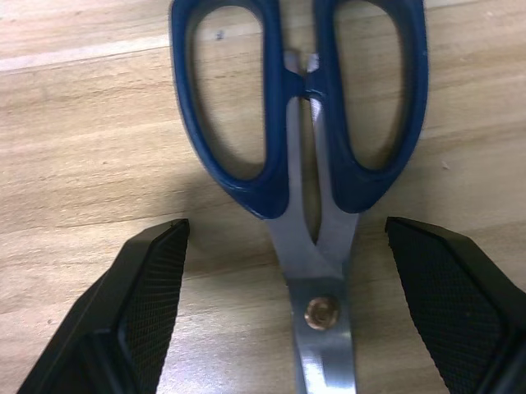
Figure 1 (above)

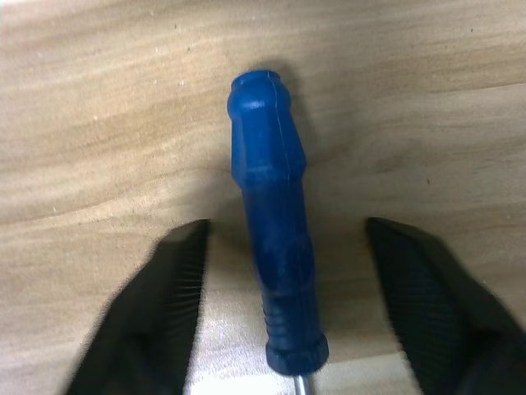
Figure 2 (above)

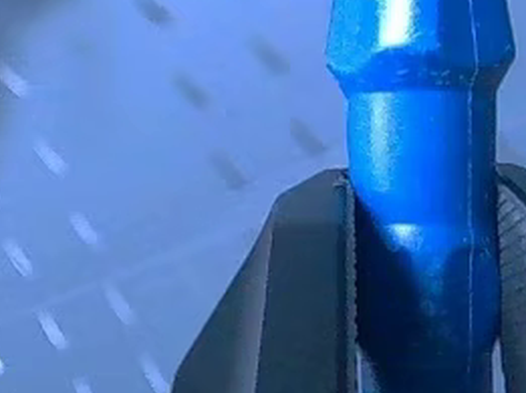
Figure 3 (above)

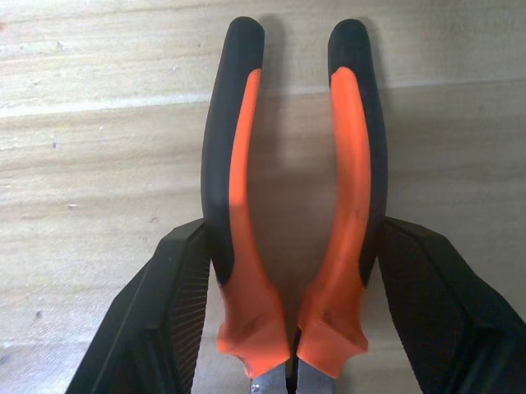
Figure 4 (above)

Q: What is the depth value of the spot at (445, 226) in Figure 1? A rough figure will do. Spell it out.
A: Ten centimetres
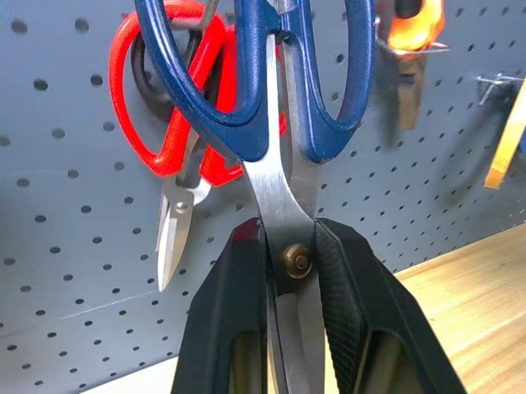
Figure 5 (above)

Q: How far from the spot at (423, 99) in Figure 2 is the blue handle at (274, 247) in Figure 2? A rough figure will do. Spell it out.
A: Seven centimetres
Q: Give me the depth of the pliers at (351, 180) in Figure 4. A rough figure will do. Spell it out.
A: Nine centimetres
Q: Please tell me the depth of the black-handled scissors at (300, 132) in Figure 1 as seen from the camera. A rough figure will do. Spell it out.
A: Ten centimetres
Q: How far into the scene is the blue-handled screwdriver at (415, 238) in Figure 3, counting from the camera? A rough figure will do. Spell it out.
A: Nine centimetres
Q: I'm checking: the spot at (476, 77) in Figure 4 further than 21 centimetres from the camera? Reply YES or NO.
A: NO
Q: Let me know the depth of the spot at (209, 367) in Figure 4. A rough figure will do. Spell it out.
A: Eleven centimetres
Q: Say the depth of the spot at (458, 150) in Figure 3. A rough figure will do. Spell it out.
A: Nine centimetres
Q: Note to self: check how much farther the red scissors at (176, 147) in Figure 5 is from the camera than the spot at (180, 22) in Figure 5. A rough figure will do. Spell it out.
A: Three centimetres
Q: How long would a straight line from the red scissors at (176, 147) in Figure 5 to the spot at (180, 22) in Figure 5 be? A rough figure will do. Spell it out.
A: Six centimetres
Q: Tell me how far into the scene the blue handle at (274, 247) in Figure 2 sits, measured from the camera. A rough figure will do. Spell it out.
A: Nine centimetres
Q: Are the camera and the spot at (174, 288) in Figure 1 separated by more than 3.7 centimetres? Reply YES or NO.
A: YES
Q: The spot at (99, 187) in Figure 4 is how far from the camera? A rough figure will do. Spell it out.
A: Eleven centimetres
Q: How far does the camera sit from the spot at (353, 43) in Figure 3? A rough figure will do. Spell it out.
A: Nine centimetres
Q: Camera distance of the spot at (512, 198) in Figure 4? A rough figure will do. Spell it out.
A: Eleven centimetres
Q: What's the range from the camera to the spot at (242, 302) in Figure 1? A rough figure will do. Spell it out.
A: Ten centimetres
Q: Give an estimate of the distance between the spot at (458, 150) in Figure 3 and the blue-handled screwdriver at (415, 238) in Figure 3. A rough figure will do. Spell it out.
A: One centimetre
